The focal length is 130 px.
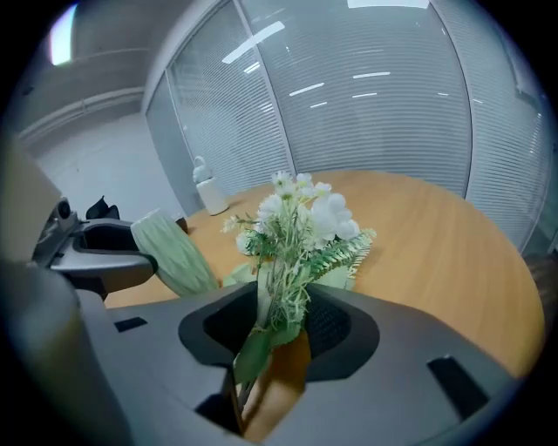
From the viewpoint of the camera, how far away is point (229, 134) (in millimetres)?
871

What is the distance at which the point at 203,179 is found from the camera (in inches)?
16.39

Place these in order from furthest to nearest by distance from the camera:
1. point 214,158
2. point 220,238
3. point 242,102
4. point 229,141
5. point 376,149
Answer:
1. point 214,158
2. point 229,141
3. point 242,102
4. point 376,149
5. point 220,238

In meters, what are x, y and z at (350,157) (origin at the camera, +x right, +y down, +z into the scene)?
(0.389, -0.336, 0.616)

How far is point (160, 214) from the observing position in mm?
103

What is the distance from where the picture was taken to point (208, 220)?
43.7 cm

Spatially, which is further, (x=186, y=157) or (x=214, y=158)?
(x=186, y=157)

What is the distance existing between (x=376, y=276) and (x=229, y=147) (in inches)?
45.35

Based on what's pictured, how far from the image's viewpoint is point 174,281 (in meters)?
0.107

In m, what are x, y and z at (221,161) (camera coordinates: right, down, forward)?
(-0.511, -0.519, 1.061)

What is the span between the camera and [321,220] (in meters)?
0.128

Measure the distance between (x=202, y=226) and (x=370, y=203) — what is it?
48.4 centimetres

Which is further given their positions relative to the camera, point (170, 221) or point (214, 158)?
point (214, 158)

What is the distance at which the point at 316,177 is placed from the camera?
556 millimetres

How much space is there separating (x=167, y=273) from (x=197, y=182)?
40.9cm

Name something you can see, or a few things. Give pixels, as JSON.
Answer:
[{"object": "stems", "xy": [279, 287]}]

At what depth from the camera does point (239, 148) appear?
0.905 m

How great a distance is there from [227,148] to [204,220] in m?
0.776
